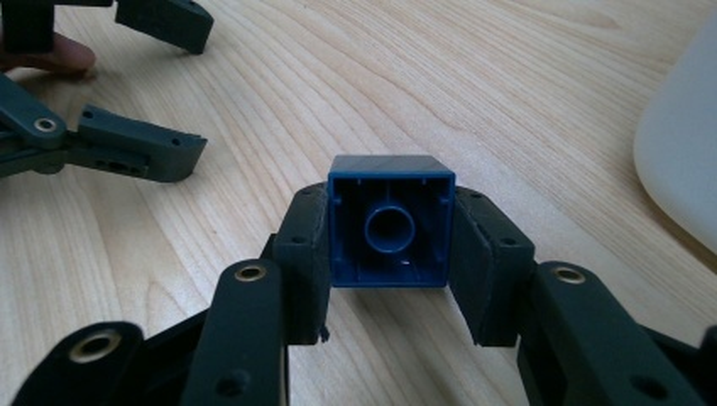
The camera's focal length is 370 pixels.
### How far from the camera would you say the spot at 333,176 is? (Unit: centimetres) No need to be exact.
9 cm

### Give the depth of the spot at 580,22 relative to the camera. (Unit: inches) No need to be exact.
7 in

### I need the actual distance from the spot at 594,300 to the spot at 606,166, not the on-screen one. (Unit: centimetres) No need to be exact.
9 cm

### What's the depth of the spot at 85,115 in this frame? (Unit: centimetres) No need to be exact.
12 cm

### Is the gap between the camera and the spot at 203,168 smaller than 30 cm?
Yes

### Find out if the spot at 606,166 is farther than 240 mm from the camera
No

